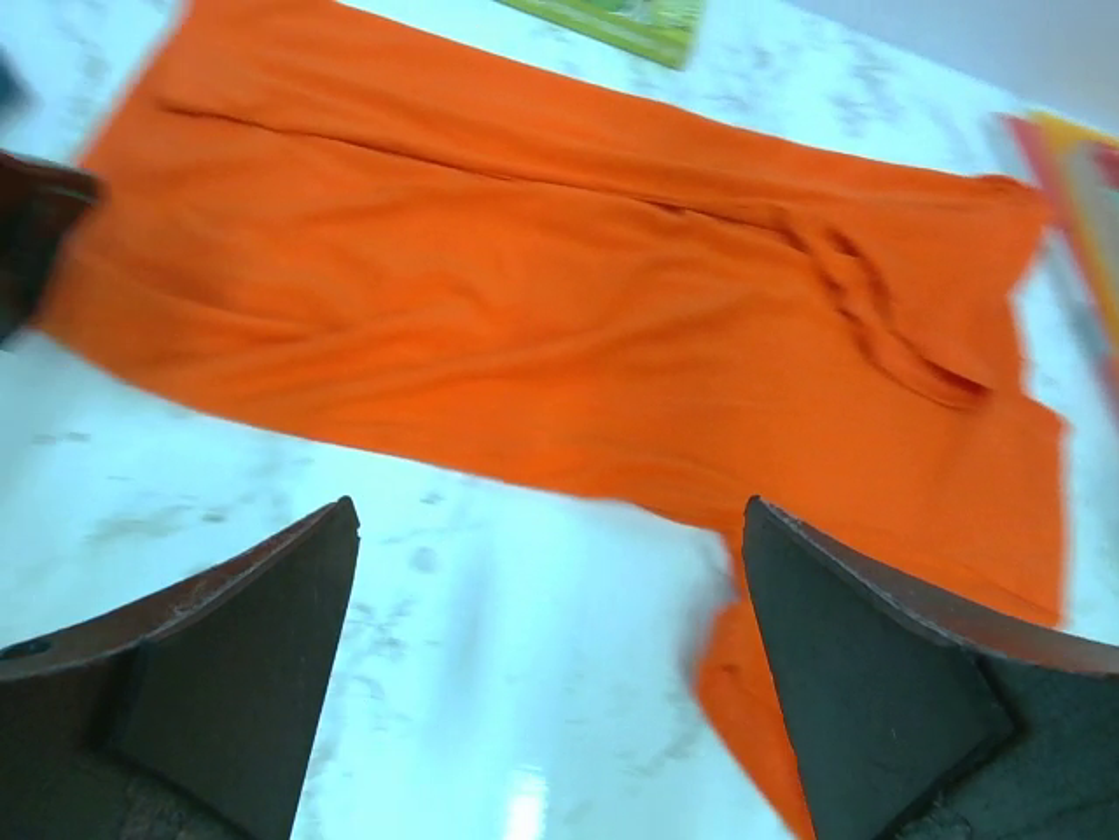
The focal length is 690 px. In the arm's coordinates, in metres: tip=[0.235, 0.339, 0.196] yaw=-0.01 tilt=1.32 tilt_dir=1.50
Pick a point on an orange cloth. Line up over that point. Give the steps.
Orange cloth: pixel (378, 235)
Going straight down, the gripper lands at: (467, 638)
Offset right in the image ≈ -0.060 m
Offset up in the image ≈ 0.212 m
Image right, in the arm's axes = (cos(yaw), sin(yaw)) = (cos(-0.01), sin(-0.01)) = (1.000, -0.010)
Image up, in the arm's axes = (-sin(yaw), cos(yaw)) = (0.010, 1.000)
Move = offset right · image right + offset up · image up = -0.060 · (1.000, -0.010) + 0.212 · (0.010, 1.000) = (-0.058, 0.213) m
Target = tip + move = (0.235, 0.339) + (-0.058, 0.213) = (0.177, 0.552) m
Length of the move = √((-0.058)² + 0.213²) = 0.221 m
Already lined up (within 0.02 m)? 0.221 ≥ 0.02, so no
